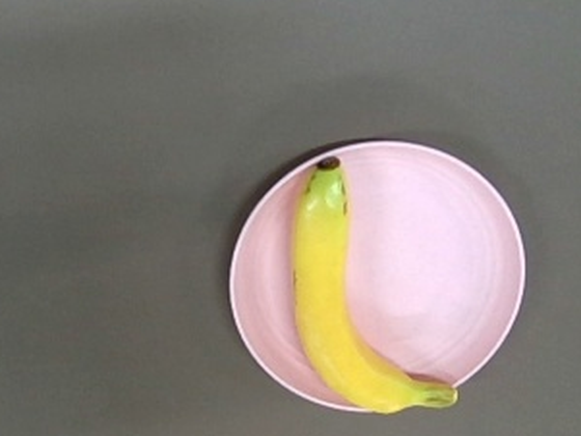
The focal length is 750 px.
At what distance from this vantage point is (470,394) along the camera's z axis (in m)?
0.57

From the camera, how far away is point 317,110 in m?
0.49

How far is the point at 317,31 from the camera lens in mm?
473

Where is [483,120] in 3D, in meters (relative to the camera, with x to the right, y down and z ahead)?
(0.126, -0.064, 0.498)

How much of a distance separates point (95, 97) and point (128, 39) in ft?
0.14

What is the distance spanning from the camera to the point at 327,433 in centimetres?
57.3

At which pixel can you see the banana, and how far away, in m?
[340,303], 0.508 m

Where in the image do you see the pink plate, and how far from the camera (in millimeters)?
[450,257], 526 millimeters

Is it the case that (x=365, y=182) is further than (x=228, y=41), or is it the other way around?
(x=365, y=182)

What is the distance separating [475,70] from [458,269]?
0.449 feet

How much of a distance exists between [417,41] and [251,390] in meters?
0.28

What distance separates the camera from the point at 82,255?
0.51 metres

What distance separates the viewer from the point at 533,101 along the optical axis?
1.628 feet

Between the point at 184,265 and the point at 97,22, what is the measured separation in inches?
6.85

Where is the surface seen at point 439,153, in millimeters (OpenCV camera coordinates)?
(94, -41, 483)

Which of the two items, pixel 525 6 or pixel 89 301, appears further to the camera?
pixel 89 301

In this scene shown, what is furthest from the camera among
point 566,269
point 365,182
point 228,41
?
point 566,269

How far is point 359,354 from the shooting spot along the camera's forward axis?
20.49 inches

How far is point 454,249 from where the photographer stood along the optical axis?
1.718ft
